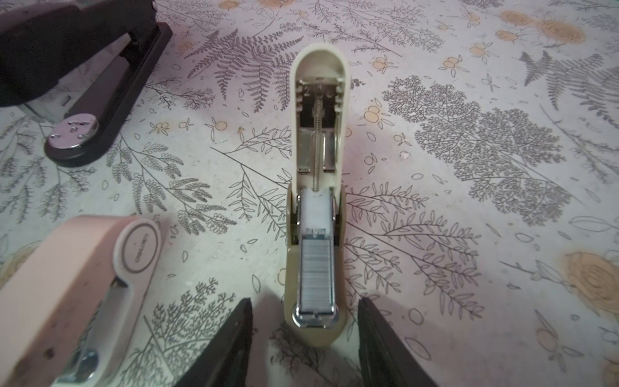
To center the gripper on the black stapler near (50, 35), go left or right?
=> Left
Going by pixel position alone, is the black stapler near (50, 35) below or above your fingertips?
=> Above
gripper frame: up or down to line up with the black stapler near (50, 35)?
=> Up
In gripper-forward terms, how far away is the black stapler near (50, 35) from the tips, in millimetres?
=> 76 millimetres
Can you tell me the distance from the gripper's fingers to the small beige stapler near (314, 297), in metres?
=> 0.012 metres
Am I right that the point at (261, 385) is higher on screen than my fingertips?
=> No
